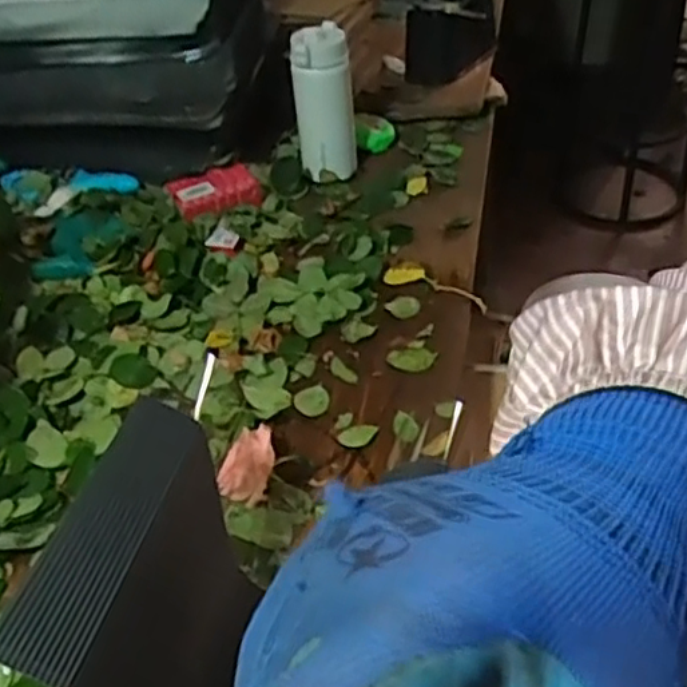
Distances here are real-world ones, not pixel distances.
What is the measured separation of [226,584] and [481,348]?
62.0 centimetres

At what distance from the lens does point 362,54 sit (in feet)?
4.114

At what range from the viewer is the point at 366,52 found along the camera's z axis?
4.156 ft

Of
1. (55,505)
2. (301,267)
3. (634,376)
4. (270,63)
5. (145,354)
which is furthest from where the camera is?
(270,63)

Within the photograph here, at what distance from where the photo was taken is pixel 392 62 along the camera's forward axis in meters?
1.328

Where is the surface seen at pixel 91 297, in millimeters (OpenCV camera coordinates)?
(-284, -52, 939)

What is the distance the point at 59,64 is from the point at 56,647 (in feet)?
2.654

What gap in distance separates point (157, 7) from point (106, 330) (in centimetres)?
36.1

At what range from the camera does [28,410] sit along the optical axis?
78.4 cm

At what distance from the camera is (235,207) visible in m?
1.030

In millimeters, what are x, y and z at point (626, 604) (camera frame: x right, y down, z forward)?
(62, 57, 178)

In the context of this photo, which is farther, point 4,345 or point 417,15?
point 417,15

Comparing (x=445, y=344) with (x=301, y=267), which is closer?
(x=445, y=344)

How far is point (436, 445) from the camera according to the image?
2.480 ft

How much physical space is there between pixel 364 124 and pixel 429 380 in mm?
475

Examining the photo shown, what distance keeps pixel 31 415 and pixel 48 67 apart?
1.554ft

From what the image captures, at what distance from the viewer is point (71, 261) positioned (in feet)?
3.183

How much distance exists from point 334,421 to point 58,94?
0.582 meters

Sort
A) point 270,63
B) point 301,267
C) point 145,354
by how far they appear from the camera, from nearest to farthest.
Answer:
point 145,354 < point 301,267 < point 270,63

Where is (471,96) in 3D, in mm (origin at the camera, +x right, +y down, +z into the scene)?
(187, -360, 1215)

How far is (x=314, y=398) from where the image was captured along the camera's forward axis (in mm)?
799

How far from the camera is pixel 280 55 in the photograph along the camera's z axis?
3.691 feet
